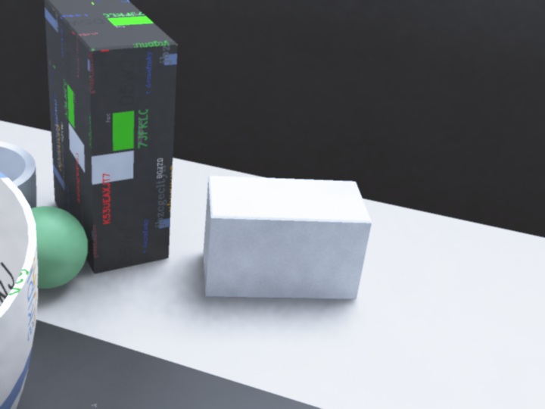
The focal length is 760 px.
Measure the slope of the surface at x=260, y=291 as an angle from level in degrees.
approx. 90°

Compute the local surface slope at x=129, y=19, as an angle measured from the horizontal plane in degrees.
approx. 0°

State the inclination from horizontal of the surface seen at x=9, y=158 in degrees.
approx. 89°

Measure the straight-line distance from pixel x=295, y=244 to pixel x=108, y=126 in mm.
approx. 89 millimetres

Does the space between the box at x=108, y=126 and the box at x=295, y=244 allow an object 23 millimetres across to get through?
no

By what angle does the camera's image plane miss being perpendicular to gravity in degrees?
approx. 59°

